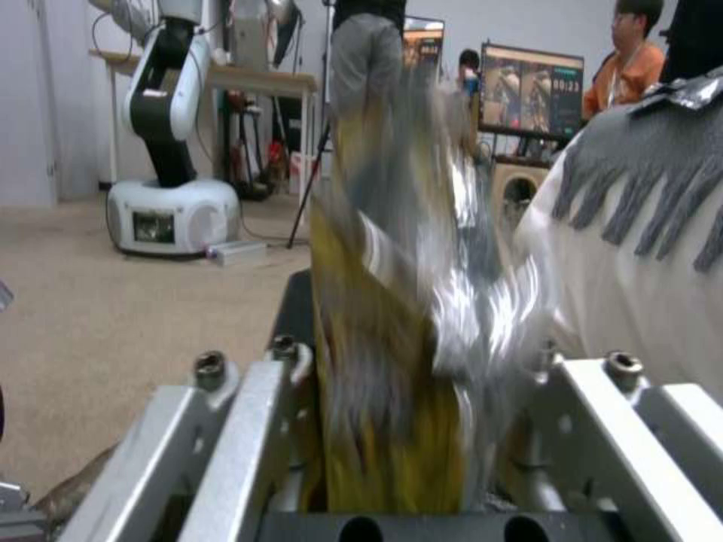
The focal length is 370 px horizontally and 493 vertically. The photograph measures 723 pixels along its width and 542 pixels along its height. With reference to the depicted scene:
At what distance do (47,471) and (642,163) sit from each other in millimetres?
920

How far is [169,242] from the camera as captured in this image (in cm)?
143.9

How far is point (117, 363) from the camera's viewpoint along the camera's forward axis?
0.827 m

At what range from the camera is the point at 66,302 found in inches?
41.48

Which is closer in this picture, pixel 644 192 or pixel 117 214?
pixel 644 192

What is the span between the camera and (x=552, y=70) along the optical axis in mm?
1819

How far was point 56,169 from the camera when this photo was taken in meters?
1.983

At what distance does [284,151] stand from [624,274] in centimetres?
313.2

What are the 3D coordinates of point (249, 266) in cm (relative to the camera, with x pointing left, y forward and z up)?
(45.9, 146.9, 1.5)

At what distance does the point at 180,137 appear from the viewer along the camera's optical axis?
1.422 metres

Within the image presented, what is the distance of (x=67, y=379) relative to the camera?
0.757 meters

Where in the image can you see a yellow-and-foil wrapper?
(399, 332)

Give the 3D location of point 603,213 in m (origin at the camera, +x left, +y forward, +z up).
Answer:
(-0.333, 0.510, 0.061)

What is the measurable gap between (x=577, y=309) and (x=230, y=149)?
95.86 inches

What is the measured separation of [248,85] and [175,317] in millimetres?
1327

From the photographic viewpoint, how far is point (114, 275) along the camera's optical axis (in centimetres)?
126.7

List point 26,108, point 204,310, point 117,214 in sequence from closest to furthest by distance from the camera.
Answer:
1. point 204,310
2. point 117,214
3. point 26,108

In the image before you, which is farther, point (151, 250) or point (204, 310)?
point (151, 250)
